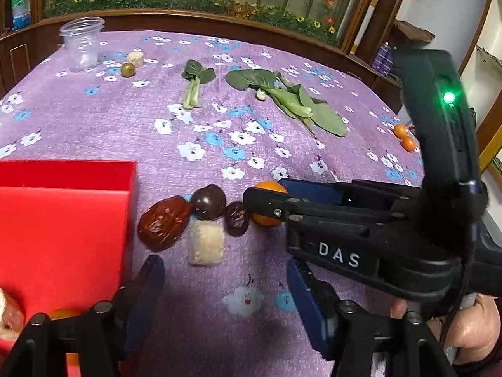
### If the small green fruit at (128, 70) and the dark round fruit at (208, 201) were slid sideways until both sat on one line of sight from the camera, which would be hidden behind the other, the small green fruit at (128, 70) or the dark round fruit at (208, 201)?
the small green fruit

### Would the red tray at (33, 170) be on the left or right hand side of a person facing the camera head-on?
right

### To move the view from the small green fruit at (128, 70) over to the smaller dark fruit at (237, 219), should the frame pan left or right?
right

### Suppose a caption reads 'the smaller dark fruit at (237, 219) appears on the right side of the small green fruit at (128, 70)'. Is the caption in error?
no

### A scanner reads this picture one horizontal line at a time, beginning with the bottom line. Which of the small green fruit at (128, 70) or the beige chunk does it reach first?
the beige chunk

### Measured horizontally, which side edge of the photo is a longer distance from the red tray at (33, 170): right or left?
right

